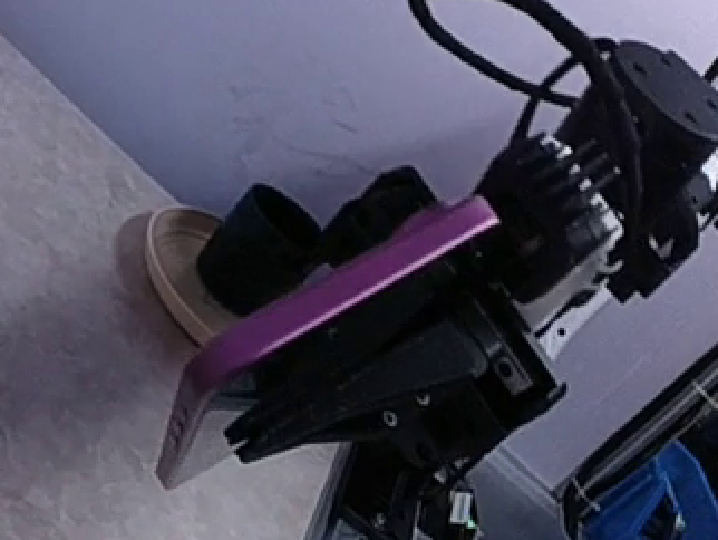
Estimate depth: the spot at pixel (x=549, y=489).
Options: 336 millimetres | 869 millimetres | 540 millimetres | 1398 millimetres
869 millimetres
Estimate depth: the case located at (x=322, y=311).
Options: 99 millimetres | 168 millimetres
168 millimetres
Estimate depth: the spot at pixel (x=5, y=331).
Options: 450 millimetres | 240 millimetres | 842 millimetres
450 millimetres
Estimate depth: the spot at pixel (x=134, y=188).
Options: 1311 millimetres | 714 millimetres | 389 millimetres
714 millimetres
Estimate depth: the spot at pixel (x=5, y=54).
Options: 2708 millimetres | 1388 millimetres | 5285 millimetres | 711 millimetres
711 millimetres
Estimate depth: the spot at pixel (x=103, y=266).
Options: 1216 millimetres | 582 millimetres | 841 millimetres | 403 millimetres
582 millimetres
